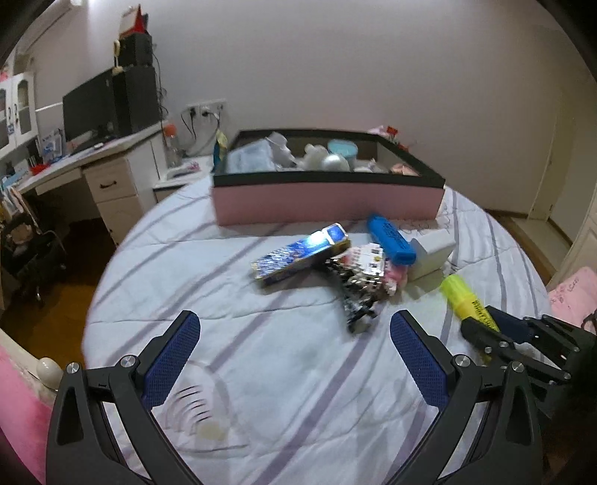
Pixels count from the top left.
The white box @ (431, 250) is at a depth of 16.3 cm.
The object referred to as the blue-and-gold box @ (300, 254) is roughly 7.9 cm long.
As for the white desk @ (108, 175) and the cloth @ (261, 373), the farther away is the white desk.
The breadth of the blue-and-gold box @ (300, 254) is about 2.3 cm.
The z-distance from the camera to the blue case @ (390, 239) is 18.3 cm.
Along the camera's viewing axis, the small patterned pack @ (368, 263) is 17.1 cm out.
